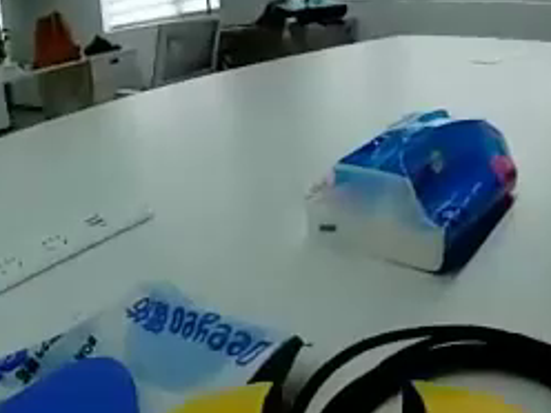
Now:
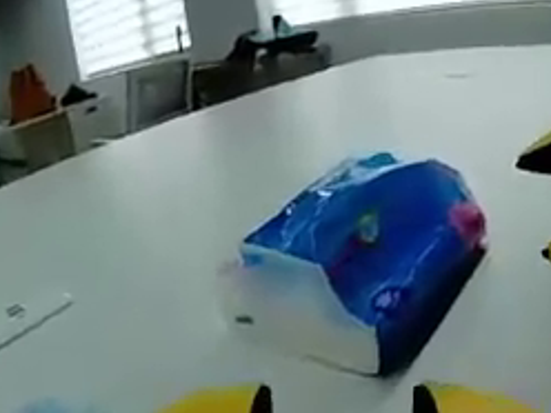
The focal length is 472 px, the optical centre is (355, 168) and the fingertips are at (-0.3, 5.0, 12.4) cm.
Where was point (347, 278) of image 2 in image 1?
[424, 194]
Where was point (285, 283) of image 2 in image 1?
[372, 195]
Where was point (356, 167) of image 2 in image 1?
[426, 117]
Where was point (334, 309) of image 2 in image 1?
[414, 214]
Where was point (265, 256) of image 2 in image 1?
[357, 174]
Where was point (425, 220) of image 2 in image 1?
[476, 164]
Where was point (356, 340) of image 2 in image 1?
[427, 242]
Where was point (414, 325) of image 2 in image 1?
[466, 239]
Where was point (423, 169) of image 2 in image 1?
[475, 125]
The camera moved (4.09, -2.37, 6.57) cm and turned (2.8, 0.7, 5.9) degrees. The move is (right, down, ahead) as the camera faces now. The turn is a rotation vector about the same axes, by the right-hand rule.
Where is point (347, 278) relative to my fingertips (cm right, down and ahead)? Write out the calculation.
In image 1: (424, 194)
Lens distortion: small
With the camera's turn undone = (424, 194) rotated by (-2.8, -0.7, -5.9) degrees = (422, 210)
Disparity in x = 422 - 347 = 75 px
Pixels from centre = 422 - 355 = 67 px
Depth = (focal length × move right - pixels from centre × move ahead) / disparity = (472 × 4.09 - 67 × 6.57) / 75 = (1930.48 - 440.19) / 75 = 1490.29 / 75 = 19.9 cm
Right of the camera ≈ -0.3 cm
Down from the camera ≈ 4.8 cm
From the fingertips = (right, down, depth) - fingertips = (-0.3, 4.8, 19.9) - (-0.3, 5.0, 12.4) = (0.0, -0.2, 7.5) cm
Between the fingers? no
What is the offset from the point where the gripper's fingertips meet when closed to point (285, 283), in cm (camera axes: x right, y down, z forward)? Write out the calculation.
In image 1: (372, 195)
Lens distortion: small
With the camera's turn undone = (372, 195) rotated by (-2.8, -0.7, -5.9) degrees = (370, 217)
Disparity in x = 370 - 285 = 85 px
Pixels from centre = 370 - 355 = 15 px
Depth = (focal length × move right - pixels from centre × move ahead) / disparity = (472 × 4.09 - 15 × 6.57) / 85 = (1930.48 - 98.55) / 85 = 1831.93 / 85 = 21.6 cm
Right of the camera ≈ -3.3 cm
Down from the camera ≈ 5.4 cm
From the fingertips = (right, down, depth) - fingertips = (-3.3, 5.4, 21.6) - (-0.3, 5.0, 12.4) = (-3.0, 0.4, 9.2) cm
Between the fingers? no
